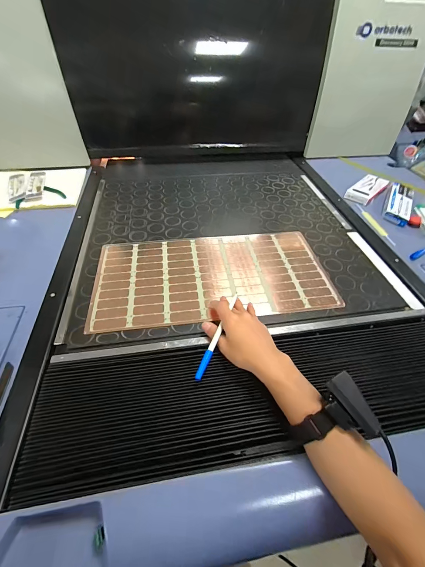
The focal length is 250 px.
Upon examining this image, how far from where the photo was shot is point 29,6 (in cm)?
88.8

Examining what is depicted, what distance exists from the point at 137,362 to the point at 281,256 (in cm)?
39.5

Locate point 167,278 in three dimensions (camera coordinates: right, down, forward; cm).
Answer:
(-9.7, -1.0, 54.9)

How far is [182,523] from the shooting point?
33.2cm

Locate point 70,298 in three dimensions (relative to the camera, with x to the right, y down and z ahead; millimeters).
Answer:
(-284, 30, 510)

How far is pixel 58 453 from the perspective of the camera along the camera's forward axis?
13.25 inches

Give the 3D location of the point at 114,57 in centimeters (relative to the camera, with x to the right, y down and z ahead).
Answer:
(-48.2, -110.8, 125.1)

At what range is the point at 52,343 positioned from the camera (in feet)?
1.44

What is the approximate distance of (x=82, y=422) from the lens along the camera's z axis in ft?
1.20

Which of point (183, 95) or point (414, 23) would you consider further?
point (183, 95)

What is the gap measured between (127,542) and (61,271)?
0.48m

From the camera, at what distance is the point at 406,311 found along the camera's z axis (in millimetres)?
511

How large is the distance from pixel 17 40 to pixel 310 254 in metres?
1.26

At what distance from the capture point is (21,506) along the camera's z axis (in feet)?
0.98

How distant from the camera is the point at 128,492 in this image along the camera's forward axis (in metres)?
0.34

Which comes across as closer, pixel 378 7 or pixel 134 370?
pixel 134 370

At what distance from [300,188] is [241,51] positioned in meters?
1.09

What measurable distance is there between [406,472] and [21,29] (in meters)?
1.67

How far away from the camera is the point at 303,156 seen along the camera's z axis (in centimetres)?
101.6

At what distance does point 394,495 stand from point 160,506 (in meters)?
0.28

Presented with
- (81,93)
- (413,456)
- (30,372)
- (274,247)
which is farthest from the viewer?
(81,93)

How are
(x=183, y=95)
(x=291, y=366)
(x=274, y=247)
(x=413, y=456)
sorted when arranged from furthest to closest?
(x=183, y=95), (x=274, y=247), (x=413, y=456), (x=291, y=366)
